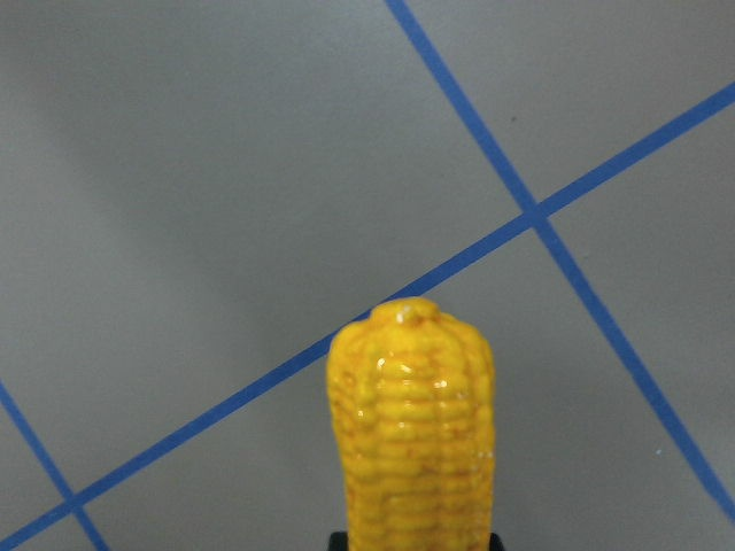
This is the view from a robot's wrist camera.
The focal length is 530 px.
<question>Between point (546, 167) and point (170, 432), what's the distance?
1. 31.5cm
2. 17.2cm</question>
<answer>1.</answer>
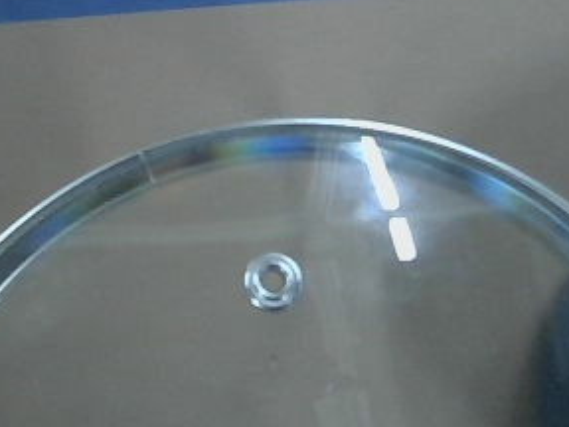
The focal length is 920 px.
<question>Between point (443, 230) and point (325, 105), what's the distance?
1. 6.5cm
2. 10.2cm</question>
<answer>1.</answer>
